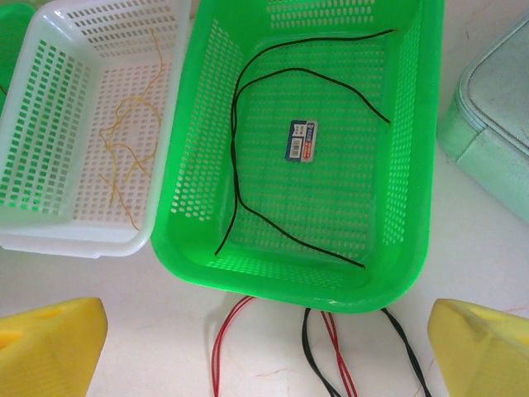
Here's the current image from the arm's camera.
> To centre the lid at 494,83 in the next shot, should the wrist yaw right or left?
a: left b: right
b
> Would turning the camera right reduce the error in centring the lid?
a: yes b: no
a
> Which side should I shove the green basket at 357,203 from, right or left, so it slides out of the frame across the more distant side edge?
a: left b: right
b
